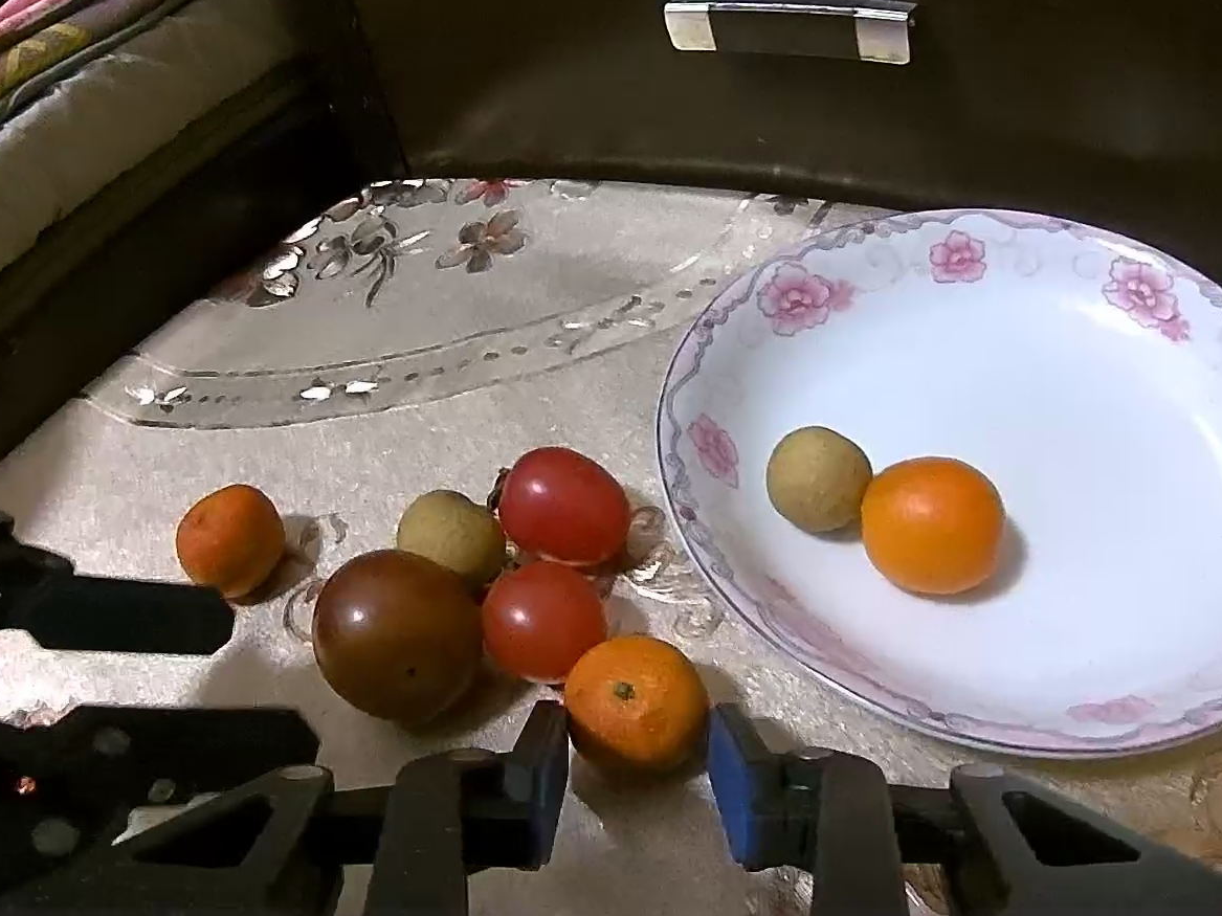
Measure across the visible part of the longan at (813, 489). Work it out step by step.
True size ≈ 2.5 cm
Edge pixels: (802, 531), (831, 430)
Size in the image = √((831 − 802)² + (531 − 430)²) = 105 px
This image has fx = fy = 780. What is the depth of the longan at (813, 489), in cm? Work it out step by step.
Depth = focal length × true size / size in the image = 780 × 2.5 / 105 = 18.6 cm
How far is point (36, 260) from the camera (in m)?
0.271
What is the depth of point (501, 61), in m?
0.303
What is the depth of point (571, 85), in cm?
29.9
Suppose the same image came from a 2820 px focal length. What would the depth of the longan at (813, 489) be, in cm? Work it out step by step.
Depth = focal length × true size / size in the image = 2820 × 2.5 / 105 = 67.1 cm
